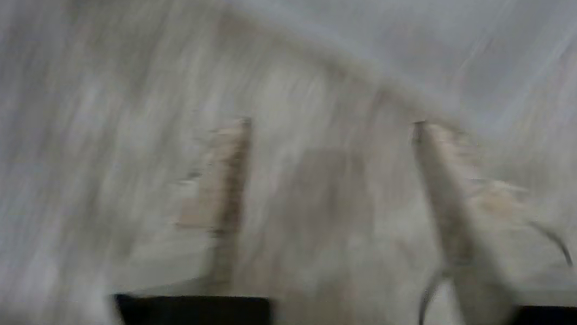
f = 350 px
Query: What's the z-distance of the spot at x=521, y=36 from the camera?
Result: 32.9cm
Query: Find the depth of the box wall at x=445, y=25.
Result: 32.2cm
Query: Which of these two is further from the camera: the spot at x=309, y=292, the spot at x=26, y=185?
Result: The spot at x=309, y=292
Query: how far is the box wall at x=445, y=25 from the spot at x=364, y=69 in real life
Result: 8.5cm
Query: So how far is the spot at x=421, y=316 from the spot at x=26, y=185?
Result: 50.7cm
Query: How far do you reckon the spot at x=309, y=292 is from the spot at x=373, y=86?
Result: 27.4cm
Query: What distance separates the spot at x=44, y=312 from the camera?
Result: 46.0cm
